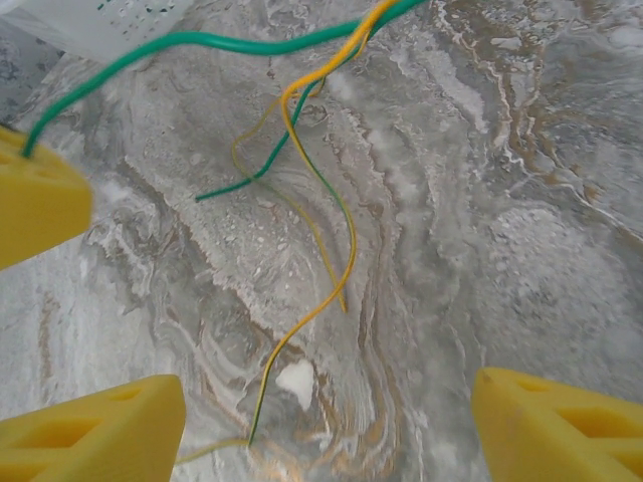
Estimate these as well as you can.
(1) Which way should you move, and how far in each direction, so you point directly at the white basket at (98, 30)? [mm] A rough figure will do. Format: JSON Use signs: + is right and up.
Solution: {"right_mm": -184, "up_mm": 93}
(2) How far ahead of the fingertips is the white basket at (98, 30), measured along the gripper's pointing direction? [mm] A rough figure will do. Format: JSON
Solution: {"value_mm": 295}
